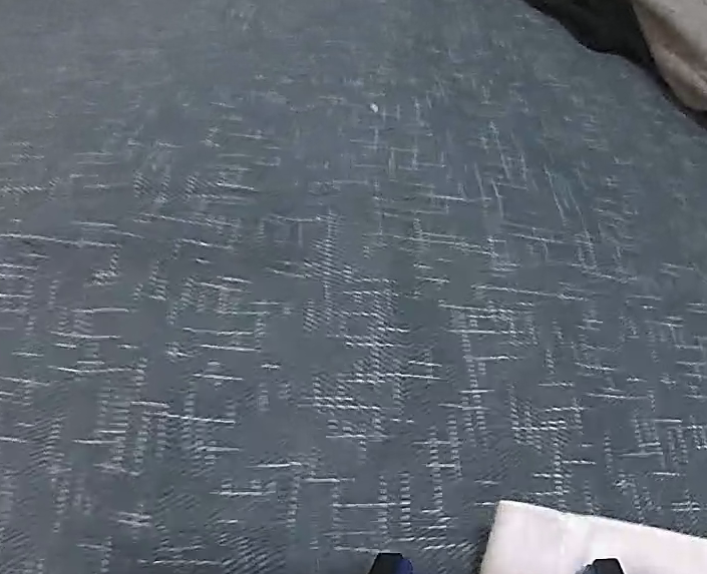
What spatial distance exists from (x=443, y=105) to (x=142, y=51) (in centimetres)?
12.2

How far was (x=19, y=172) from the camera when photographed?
167 millimetres

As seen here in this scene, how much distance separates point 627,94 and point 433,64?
0.384ft

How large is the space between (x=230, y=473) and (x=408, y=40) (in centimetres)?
22.1

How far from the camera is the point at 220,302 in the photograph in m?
0.147

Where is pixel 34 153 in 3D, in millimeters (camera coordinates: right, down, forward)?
(-102, -45, 174)

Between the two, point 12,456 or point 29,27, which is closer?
point 12,456

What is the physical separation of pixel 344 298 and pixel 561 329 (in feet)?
0.196

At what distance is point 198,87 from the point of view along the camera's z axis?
8.32 inches

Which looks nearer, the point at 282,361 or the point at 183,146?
the point at 282,361

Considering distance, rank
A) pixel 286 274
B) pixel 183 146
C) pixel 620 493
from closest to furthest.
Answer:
pixel 620 493, pixel 286 274, pixel 183 146

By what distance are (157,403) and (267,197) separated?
0.072m

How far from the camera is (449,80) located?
0.251 meters

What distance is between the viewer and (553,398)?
145 millimetres

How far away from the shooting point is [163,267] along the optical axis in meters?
0.151

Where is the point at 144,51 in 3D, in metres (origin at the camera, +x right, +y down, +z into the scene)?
(-0.086, -0.095, 0.225)

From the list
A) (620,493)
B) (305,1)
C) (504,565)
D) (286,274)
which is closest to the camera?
(504,565)

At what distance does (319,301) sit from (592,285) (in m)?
0.085

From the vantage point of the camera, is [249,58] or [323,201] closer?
[323,201]

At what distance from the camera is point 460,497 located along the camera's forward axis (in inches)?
4.81

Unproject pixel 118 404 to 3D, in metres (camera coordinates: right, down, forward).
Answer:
(-0.051, 0.022, 0.123)

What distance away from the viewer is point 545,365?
0.497 ft

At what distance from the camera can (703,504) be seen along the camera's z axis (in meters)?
0.129
